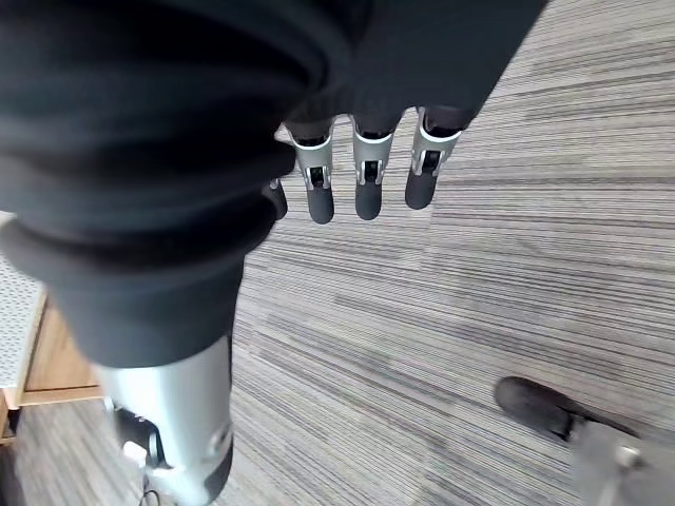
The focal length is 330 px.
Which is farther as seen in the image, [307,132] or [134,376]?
[307,132]

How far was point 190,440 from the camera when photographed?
0.245 feet

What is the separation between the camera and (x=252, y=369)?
86.4cm

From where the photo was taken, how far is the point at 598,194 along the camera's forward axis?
0.497 metres

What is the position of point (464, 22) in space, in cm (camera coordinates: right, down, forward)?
(2.7, -4.6, 6.2)

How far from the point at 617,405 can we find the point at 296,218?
69.4 cm

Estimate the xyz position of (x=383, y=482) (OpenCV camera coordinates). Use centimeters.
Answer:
(11.4, 39.3, 61.6)

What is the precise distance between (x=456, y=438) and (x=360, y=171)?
553 millimetres

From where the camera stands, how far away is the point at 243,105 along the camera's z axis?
0.054 metres

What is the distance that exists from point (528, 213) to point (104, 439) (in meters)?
1.560

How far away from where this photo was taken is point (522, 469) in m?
0.500

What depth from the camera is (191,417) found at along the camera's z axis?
73 millimetres

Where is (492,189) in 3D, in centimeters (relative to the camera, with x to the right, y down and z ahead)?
(29.7, -13.9, 58.3)

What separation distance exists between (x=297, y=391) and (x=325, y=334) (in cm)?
14.9

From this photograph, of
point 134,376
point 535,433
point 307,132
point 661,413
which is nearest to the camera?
point 134,376

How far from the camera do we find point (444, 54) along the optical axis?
0.230 feet

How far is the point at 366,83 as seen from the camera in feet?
0.248

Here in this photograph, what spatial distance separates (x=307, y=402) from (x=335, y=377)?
0.317 ft

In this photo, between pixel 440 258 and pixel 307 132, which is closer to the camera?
pixel 307 132

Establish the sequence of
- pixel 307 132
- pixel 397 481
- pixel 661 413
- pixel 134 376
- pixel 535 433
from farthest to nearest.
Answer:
pixel 397 481
pixel 535 433
pixel 661 413
pixel 307 132
pixel 134 376

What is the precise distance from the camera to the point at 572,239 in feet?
1.668

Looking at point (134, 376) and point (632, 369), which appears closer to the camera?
point (134, 376)
